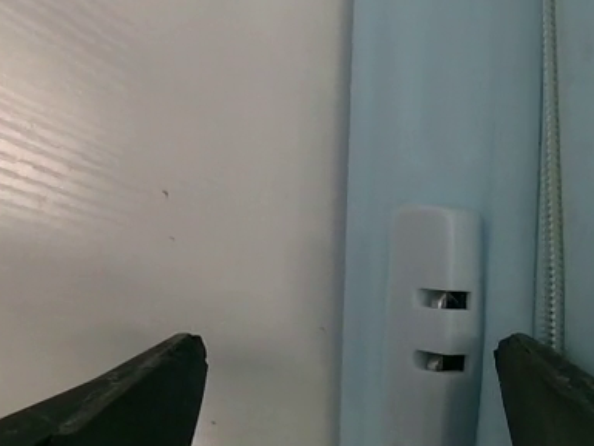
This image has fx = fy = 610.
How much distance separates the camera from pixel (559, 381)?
10.1 cm.
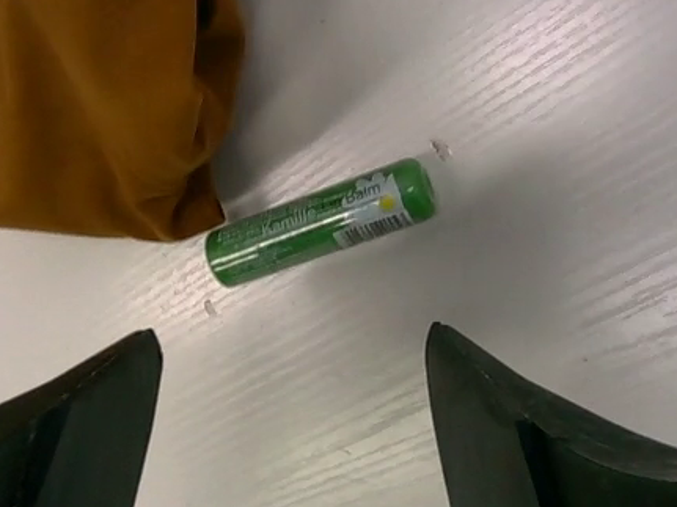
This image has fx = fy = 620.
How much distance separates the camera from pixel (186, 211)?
17.5 cm.
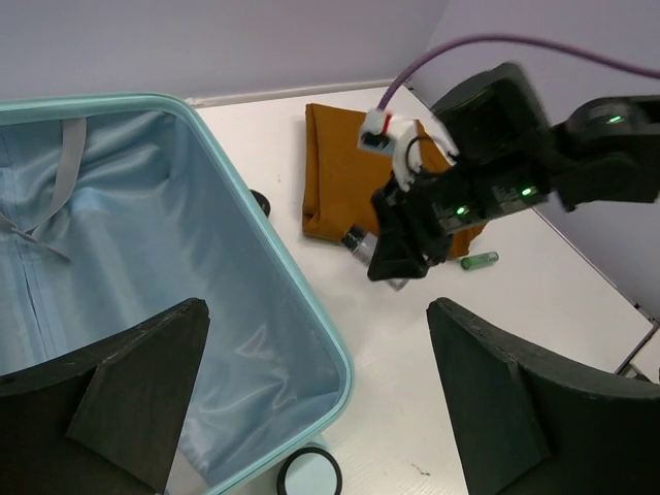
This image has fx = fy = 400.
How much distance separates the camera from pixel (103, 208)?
46.3 cm.
